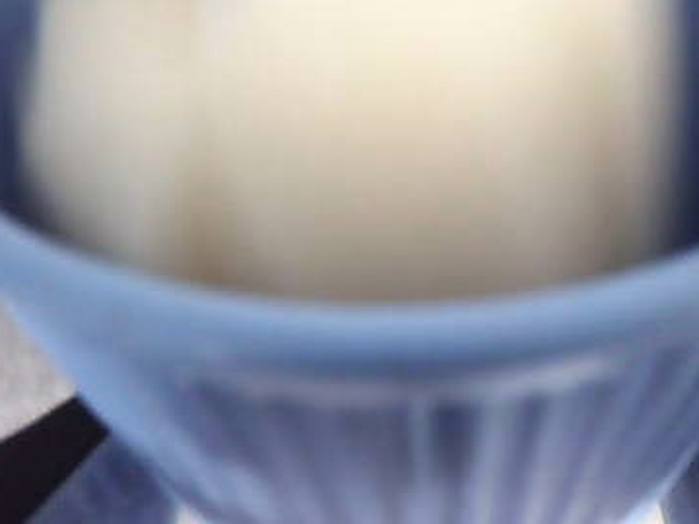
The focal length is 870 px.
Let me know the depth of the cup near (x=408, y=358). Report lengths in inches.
2.0 inches.

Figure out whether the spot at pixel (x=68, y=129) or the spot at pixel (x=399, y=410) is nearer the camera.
The closer one is the spot at pixel (x=399, y=410).

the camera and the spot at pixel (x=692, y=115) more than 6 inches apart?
no

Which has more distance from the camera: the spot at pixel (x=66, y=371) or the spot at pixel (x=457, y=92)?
I think the spot at pixel (x=457, y=92).

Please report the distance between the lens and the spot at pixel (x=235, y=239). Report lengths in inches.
It's about 3.9 inches away.

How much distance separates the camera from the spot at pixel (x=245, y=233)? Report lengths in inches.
Somewhere near 3.9 inches.

